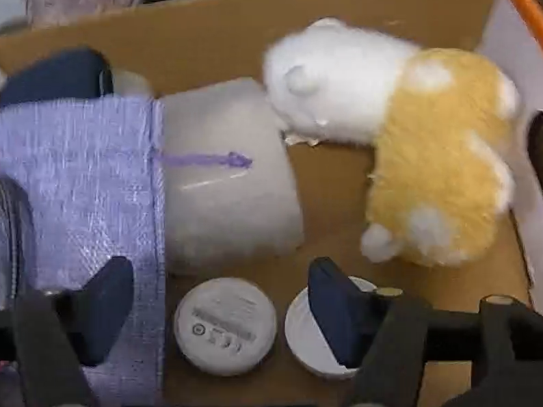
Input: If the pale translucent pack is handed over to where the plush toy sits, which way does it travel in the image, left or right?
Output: Right.
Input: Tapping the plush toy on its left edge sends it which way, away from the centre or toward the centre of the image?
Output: Away from the centre.
